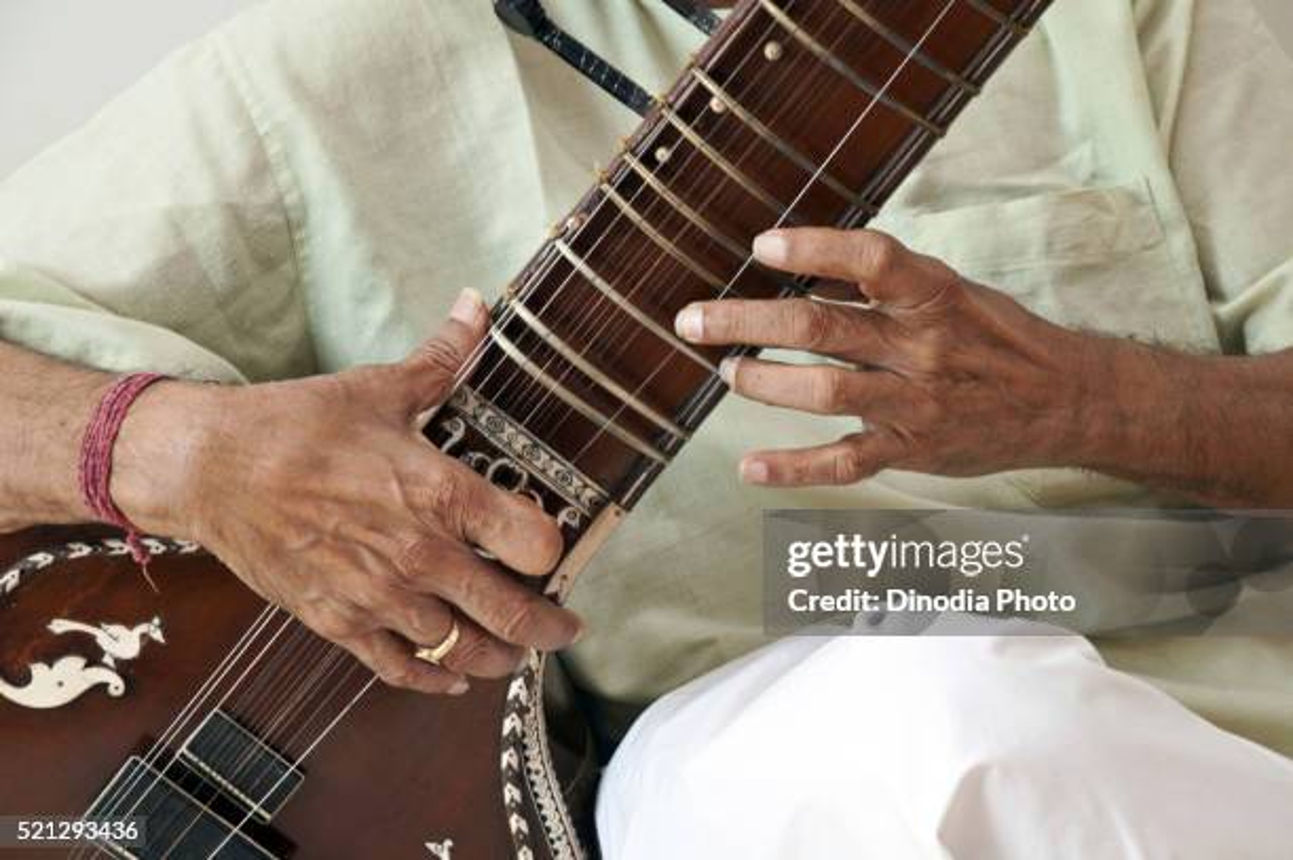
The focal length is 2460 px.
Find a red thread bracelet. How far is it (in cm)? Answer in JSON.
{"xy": [102, 457], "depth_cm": 91.3}
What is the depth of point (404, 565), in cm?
88.1
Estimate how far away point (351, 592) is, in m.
0.89
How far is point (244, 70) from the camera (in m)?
1.00
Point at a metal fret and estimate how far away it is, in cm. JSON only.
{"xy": [780, 142], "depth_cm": 87.3}
